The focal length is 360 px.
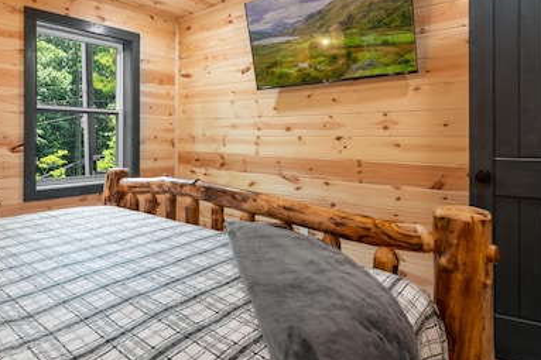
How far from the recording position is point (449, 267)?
1106mm

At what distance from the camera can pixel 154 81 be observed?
328 cm

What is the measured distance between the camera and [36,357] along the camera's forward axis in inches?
28.0

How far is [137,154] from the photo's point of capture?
125 inches

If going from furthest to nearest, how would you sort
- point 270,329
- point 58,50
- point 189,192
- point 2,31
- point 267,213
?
point 58,50 > point 2,31 > point 189,192 > point 267,213 > point 270,329

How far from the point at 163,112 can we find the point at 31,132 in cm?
125

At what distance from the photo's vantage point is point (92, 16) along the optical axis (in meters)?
2.68

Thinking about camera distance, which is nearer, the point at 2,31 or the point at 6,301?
the point at 6,301

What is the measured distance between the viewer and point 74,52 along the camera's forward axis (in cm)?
288

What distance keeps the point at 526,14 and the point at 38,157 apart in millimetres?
3262

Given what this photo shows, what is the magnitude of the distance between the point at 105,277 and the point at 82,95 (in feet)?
7.82

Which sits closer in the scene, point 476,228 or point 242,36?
point 476,228

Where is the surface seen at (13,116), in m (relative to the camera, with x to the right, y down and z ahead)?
(-1.86, -0.45, 2.34)

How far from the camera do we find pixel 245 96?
307 centimetres

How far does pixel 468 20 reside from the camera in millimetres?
2102

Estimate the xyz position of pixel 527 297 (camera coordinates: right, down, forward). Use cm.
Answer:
(124, 55, 211)

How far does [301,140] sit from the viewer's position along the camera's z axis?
281 centimetres

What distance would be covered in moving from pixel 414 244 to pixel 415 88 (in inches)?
55.9

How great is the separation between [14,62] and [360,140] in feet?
8.23

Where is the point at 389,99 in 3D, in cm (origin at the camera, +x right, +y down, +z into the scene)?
(74, -53, 242)

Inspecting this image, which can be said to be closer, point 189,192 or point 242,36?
point 189,192

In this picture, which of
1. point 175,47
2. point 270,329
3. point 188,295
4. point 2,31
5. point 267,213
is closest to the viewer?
point 270,329

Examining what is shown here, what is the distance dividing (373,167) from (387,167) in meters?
0.09
